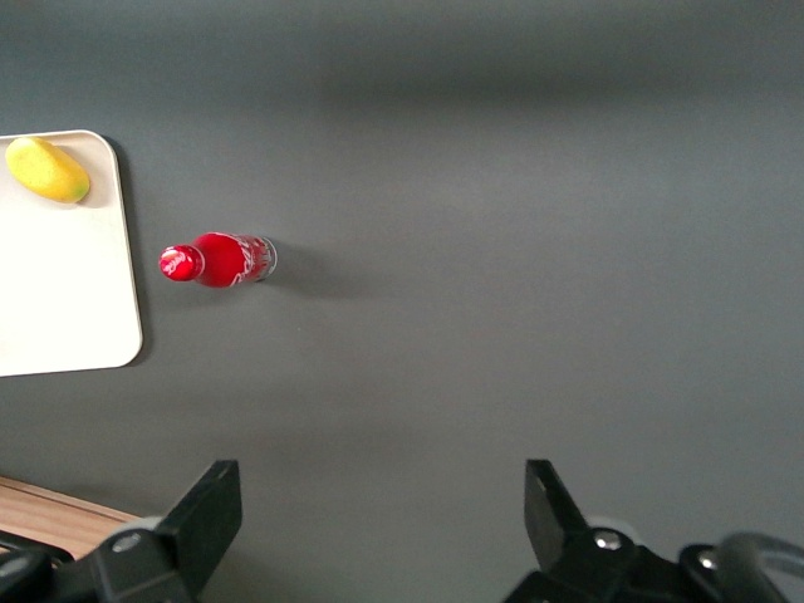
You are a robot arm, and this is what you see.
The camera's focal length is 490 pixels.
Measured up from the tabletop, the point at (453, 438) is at 0 cm.
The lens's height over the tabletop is 55 cm.
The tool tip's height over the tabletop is 41 cm.
